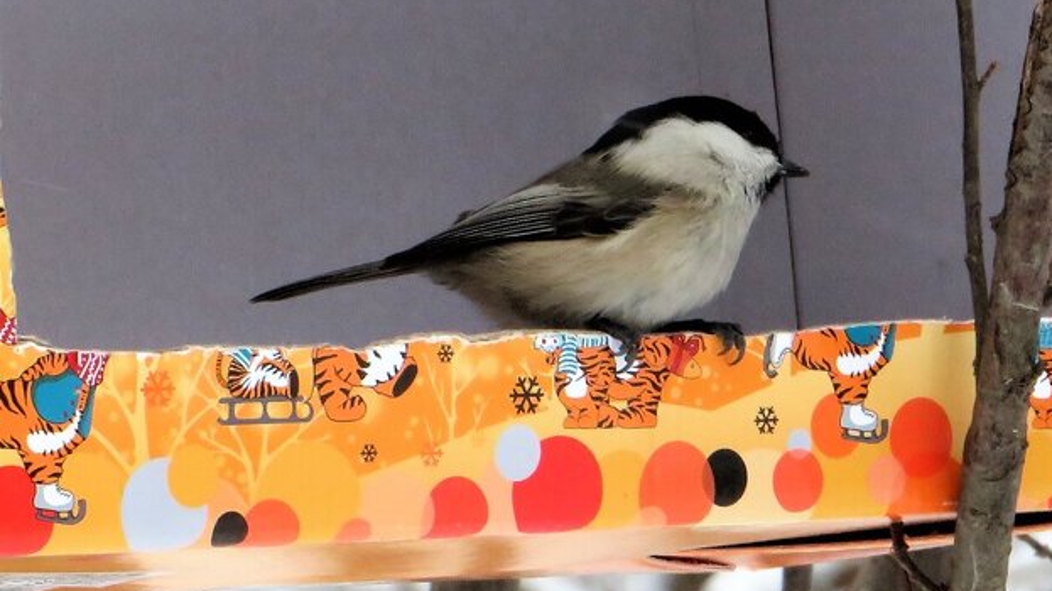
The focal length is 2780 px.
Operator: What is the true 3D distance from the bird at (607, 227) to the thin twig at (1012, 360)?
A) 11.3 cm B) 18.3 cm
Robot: A
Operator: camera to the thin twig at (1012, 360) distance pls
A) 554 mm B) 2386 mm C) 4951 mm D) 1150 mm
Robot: A
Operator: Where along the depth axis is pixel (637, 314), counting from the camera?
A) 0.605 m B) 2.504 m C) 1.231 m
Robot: A
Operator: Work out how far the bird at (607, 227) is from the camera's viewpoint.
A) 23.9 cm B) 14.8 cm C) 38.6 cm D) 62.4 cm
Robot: D
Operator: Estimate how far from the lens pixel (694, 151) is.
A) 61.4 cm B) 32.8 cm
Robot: A
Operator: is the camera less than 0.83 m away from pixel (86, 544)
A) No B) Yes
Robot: B
